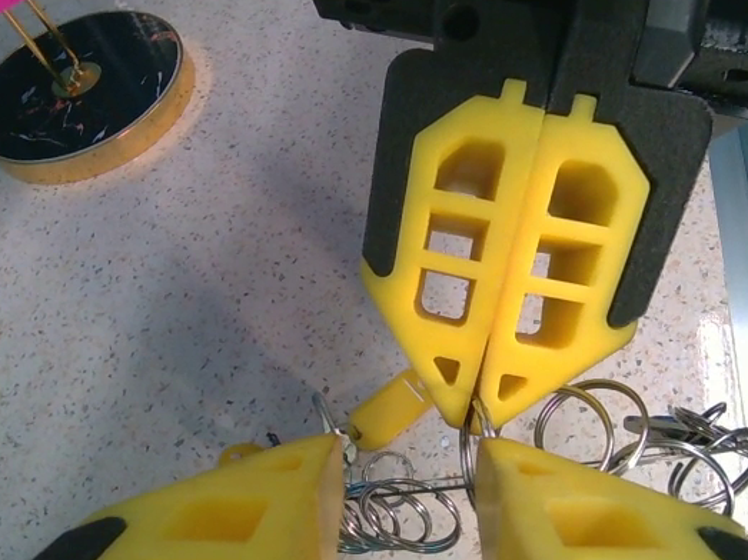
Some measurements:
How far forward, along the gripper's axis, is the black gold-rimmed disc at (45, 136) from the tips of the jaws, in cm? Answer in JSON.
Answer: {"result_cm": 28.7}
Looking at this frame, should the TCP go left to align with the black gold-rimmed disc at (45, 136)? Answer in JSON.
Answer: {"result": true}
